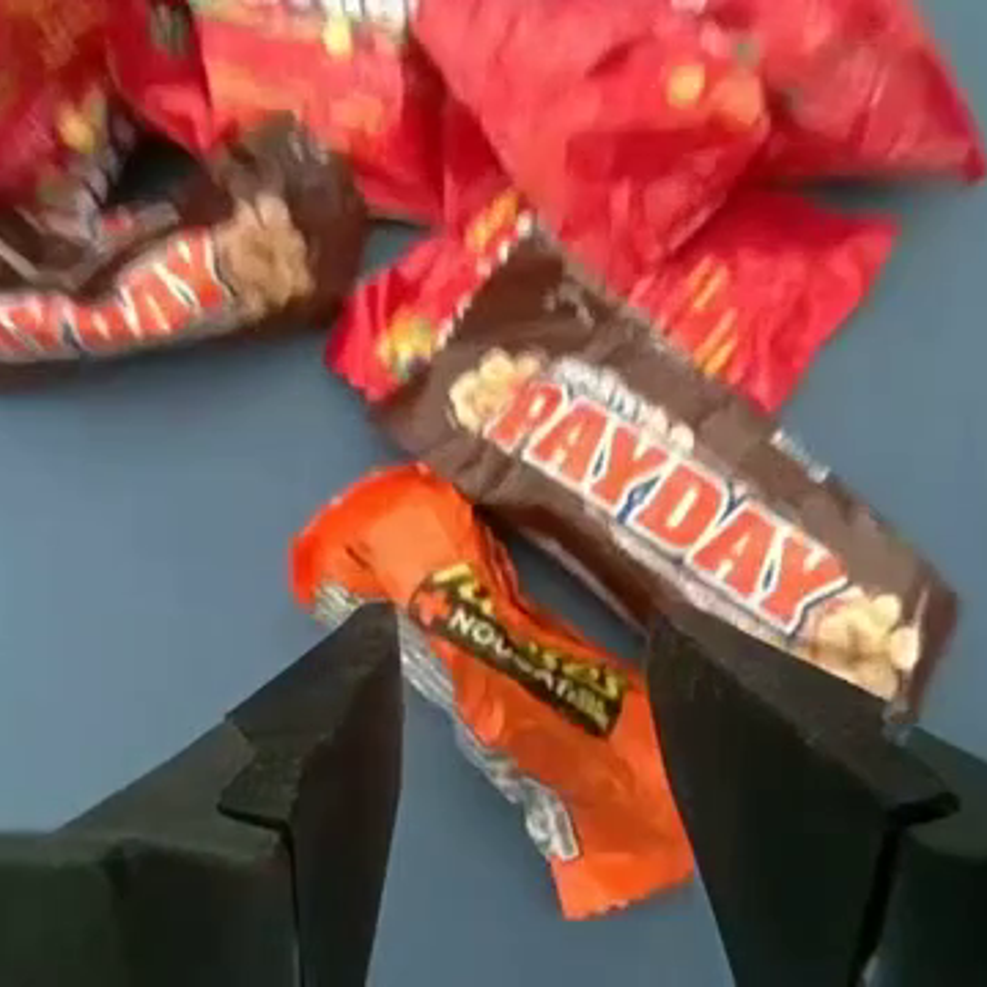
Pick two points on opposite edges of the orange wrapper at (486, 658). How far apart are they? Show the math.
Real size ≈ 7.4 cm
Endpoints: (345, 491), (678, 885)
Size in pixels = sqrt((678 - 345)^2 + (885 - 491)^2) = 516 px
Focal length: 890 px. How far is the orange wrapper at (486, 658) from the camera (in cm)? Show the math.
Depth = focal length * real size / size in pixels = 890 * 7.4 / 516 = 12.8 cm
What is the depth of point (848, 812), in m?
0.06
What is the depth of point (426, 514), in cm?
13.4
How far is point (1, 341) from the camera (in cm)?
14.5
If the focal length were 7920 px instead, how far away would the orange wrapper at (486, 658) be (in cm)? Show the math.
Depth = focal length * real size / size in pixels = 7920 * 7.4 / 516 = 113.6 cm
